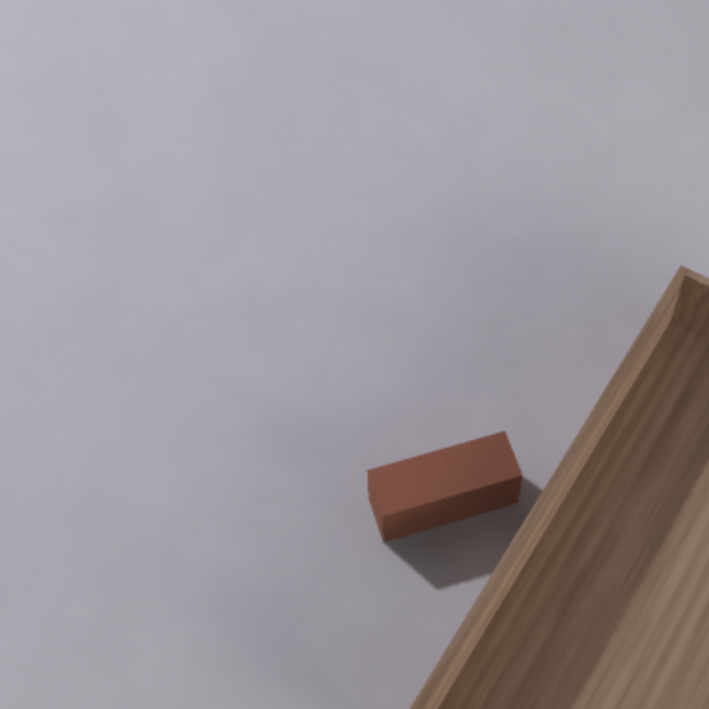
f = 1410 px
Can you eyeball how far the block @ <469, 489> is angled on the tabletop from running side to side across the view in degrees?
Roughly 17 degrees.
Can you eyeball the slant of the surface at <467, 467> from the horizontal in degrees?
Roughly 0 degrees.
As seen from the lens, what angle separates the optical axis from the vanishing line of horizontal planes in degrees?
Roughly 60 degrees.
